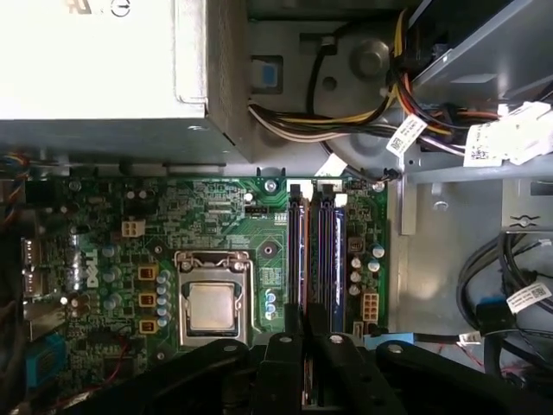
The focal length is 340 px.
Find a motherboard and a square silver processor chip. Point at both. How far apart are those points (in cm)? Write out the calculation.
Motherboard: at (149, 268), depth ≈ 22.6 cm
Square silver processor chip: at (210, 298), depth ≈ 23.0 cm
Offset in the image plane ≈ 4.5 cm
Depth offset = 23.0 − 22.6 = 0.4 cm
Total distance = √(offset in the image plane² + depth offset²) = √(4.5² + 0.4²) = 4.5 cm
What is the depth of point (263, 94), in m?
0.235
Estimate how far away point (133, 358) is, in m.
0.237
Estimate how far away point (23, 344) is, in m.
0.187
